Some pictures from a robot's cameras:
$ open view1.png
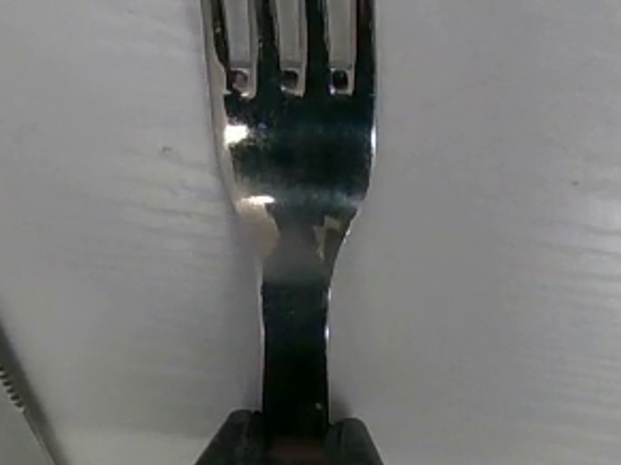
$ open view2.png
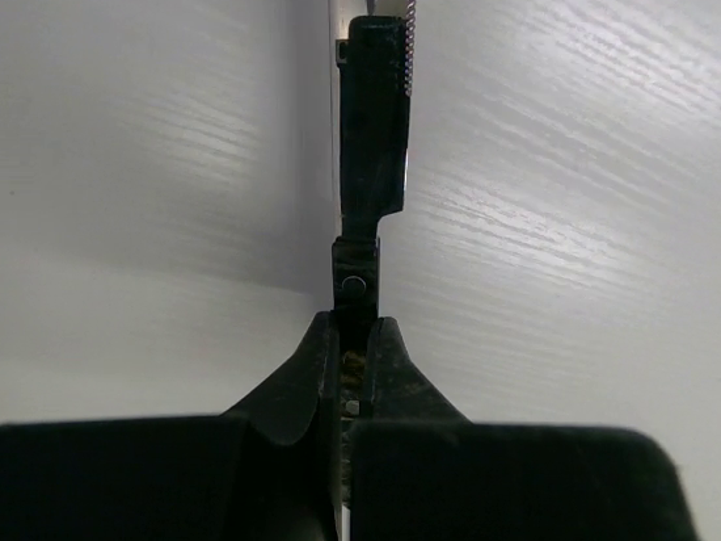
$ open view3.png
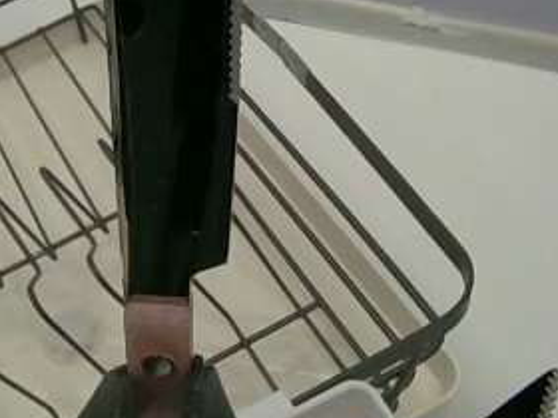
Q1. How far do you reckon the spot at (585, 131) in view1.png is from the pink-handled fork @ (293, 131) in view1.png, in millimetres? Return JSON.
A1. {"value_mm": 42}

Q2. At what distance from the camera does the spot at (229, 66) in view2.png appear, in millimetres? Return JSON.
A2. {"value_mm": 121}

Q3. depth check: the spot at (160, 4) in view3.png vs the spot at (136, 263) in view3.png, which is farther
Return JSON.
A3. {"value": "spot at (136, 263) in view3.png"}

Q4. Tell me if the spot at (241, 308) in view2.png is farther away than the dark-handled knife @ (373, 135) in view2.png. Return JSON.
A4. {"value": true}

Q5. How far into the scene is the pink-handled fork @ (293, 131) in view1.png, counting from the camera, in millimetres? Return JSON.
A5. {"value_mm": 121}

